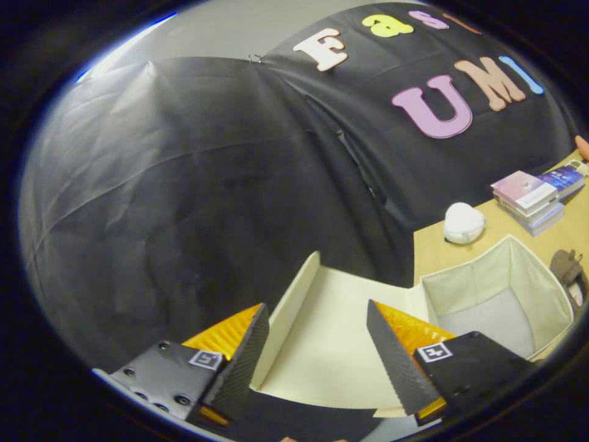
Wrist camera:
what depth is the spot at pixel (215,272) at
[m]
0.400 m
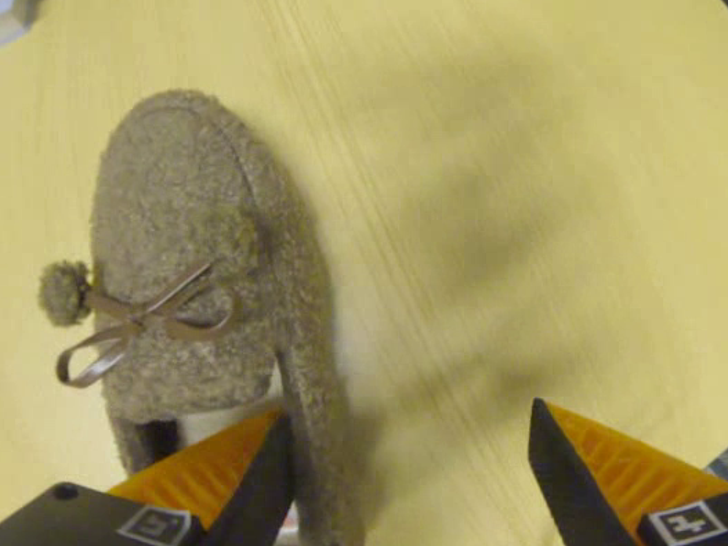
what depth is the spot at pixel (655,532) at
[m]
0.059 m
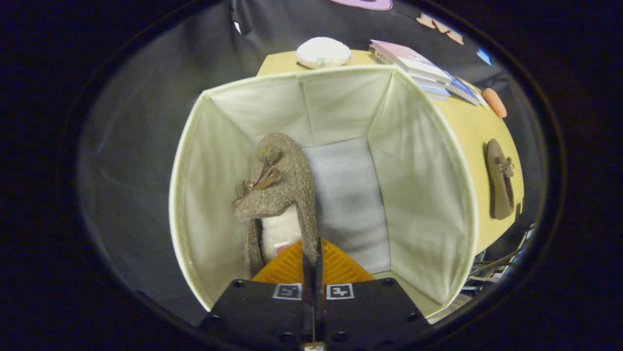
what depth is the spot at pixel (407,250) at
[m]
0.149 m
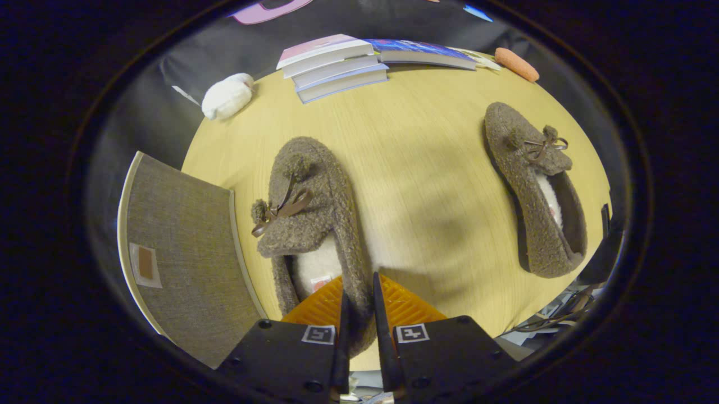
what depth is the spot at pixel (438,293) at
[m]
0.148 m
